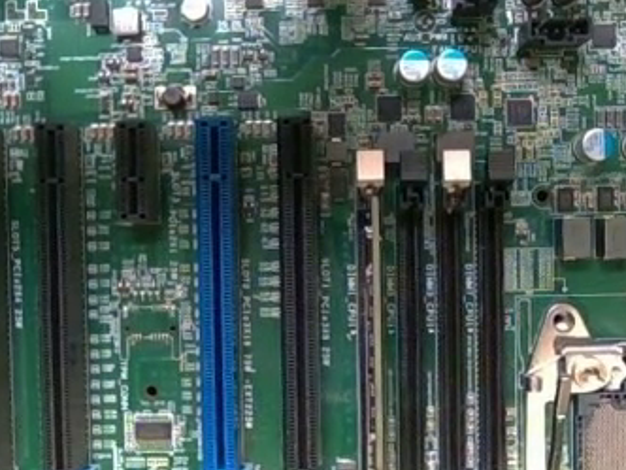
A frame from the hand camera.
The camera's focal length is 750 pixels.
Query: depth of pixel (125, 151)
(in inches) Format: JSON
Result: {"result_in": 7.3}
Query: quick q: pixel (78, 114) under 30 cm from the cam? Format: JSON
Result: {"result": true}
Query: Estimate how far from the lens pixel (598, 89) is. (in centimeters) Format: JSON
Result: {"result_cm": 19.0}
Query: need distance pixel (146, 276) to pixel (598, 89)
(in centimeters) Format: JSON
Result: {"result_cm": 12.7}
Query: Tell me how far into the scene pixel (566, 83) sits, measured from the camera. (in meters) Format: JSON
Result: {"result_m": 0.191}
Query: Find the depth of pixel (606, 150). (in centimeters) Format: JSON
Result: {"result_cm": 18.3}
